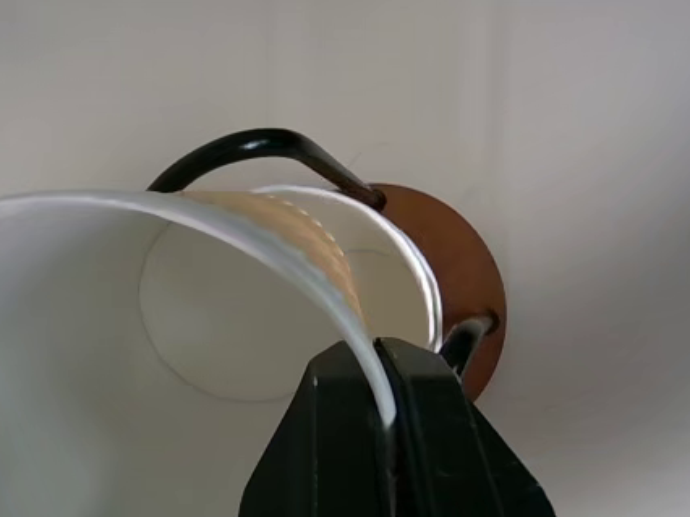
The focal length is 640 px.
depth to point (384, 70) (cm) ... 27
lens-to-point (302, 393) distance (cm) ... 7
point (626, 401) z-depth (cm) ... 24
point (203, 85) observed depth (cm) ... 28
